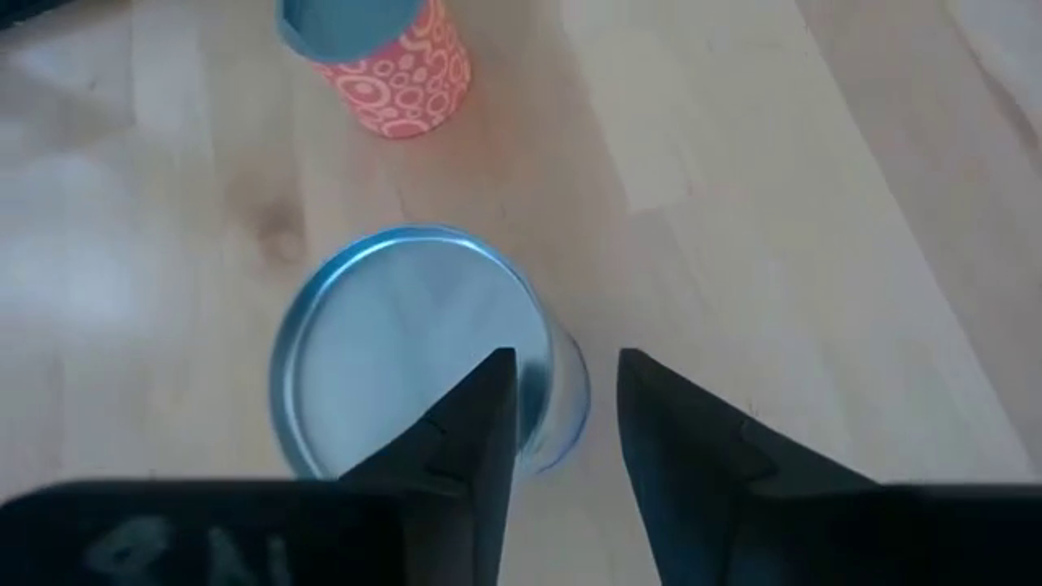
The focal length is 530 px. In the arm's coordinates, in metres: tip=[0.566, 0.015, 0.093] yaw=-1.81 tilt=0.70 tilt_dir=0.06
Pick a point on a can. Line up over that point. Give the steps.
Can: at (417, 300)
Spot straight below the gripper: (608, 412)
Gap right in the picture ≈ -0.038 m
Gap up in the picture ≈ 0.022 m
Picture right, in the arm's axes = (cos(yaw), sin(yaw)) = (cos(-1.81), sin(-1.81)) = (-0.237, -0.972)
Picture up, in the arm's axes = (-sin(yaw), cos(yaw)) = (0.972, -0.237)
Move = gap right · picture right + gap up · picture up = -0.038 · (-0.237, -0.972) + 0.022 · (0.972, -0.237) = (0.030, 0.032) m
New position = tip + move = (0.566, 0.015) + (0.030, 0.032) = (0.596, 0.047) m
Length of the move = √(0.030² + 0.032²) = 0.044 m
Lined up to begin with (within 0.02 m)? 0.044 ≥ 0.02, so no
